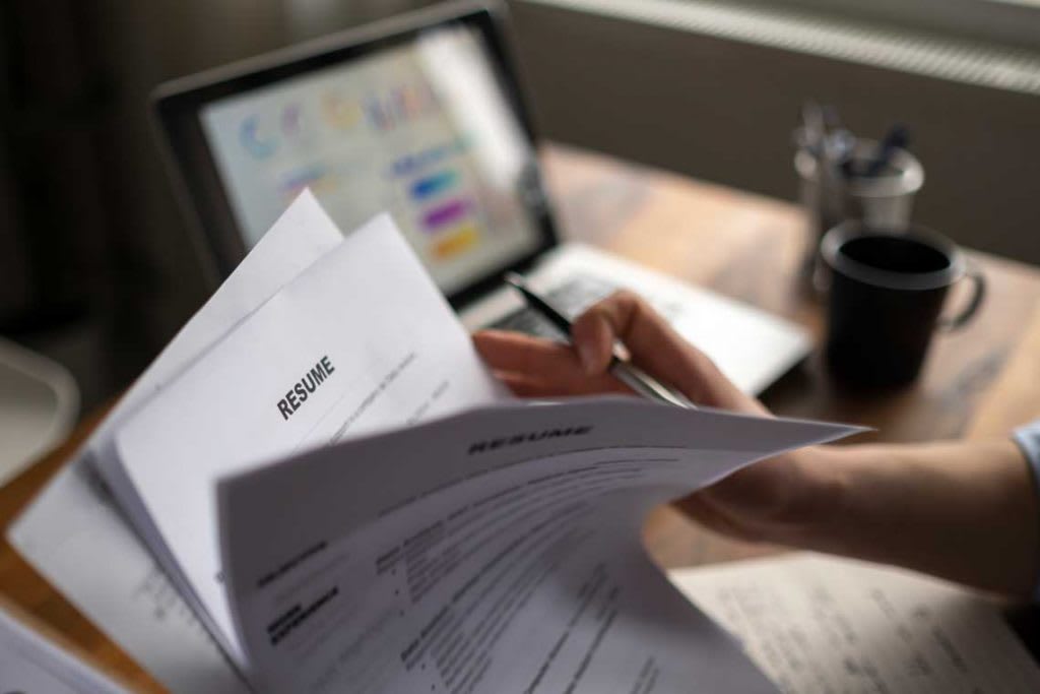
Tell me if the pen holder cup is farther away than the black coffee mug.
Yep.
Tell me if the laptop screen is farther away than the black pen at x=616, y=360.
Yep.
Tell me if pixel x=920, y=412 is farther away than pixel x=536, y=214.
Nope.
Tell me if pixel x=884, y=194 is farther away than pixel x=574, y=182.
Nope.
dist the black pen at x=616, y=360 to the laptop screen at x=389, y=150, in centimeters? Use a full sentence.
The distance of the black pen at x=616, y=360 from the laptop screen at x=389, y=150 is about 31.7 centimetres.
